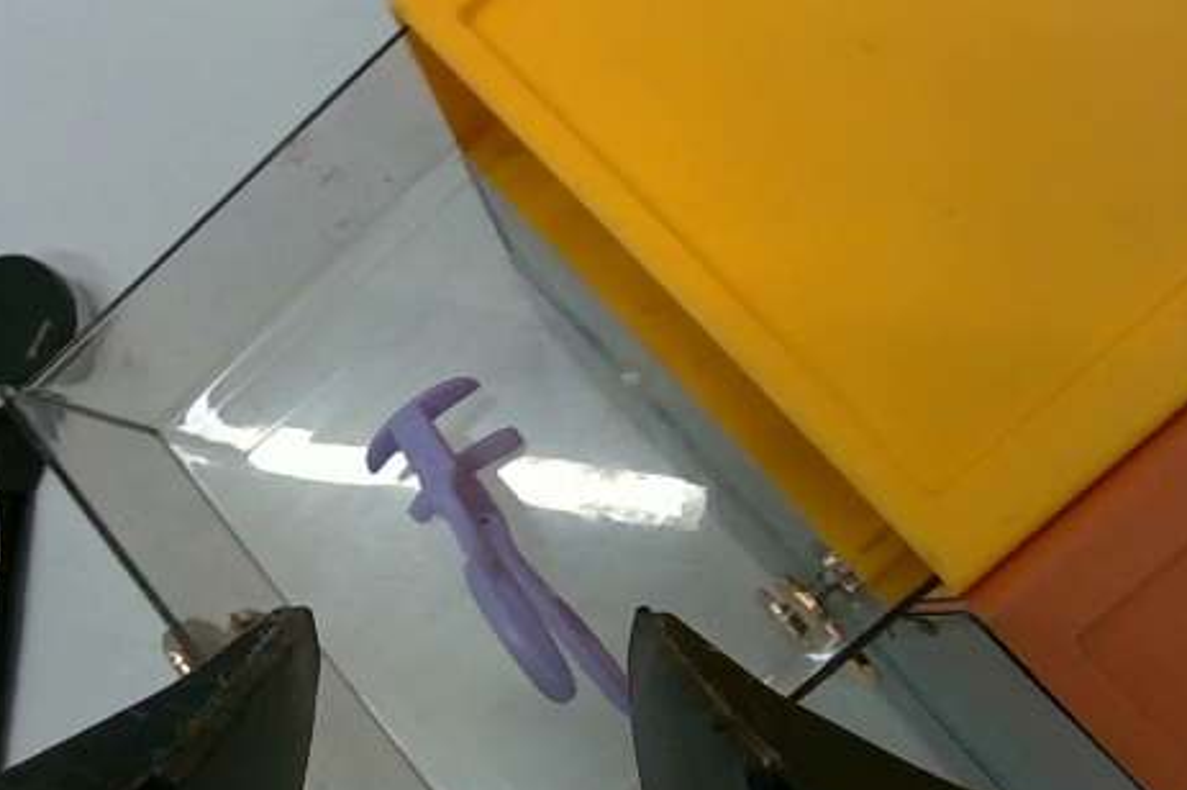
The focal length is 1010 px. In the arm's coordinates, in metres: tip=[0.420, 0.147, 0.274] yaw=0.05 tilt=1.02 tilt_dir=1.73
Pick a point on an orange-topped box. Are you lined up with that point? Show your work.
Orange-topped box: pixel (862, 155)
Going straight down, the gripper lands at: (599, 634)
Gap right in the picture ≈ 0.067 m
Gap up in the picture ≈ 0.088 m
Picture right, in the arm's axes = (cos(yaw), sin(yaw)) = (cos(0.05), sin(0.05)) = (0.999, 0.050)
Picture up, in the arm's axes = (-sin(yaw), cos(yaw)) = (-0.050, 0.999)
Move = gap right × picture right + gap up × picture up = 0.067 × (0.999, 0.050) + 0.088 × (-0.050, 0.999) = (0.063, 0.091) m
Goal = tip + move = (0.420, 0.147) + (0.063, 0.091) = (0.483, 0.238) m
Length of the move = √(0.063² + 0.091²) = 0.111 m
Lined up (within 0.02 m)? 0.111 ≥ 0.02, so no
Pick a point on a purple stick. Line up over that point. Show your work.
Purple stick: pixel (488, 529)
Going straight down, the gripper lands at: (599, 634)
Gap right in the picture ≈ -0.046 m
Gap up in the picture ≈ 0.044 m
Picture right, in the arm's axes = (cos(yaw), sin(yaw)) = (cos(0.05), sin(0.05)) = (0.999, 0.050)
Picture up, in the arm's axes = (-sin(yaw), cos(yaw)) = (-0.050, 0.999)
Move = gap right × picture right + gap up × picture up = -0.046 × (0.999, 0.050) + 0.044 × (-0.050, 0.999) = (-0.048, 0.042) m
Goal = tip + move = (0.420, 0.147) + (-0.048, 0.042) = (0.372, 0.189) m
Length of the move = √((-0.048)² + 0.042²) = 0.064 m
Lined up already (within 0.02 m)? 0.064 ≥ 0.02, so no
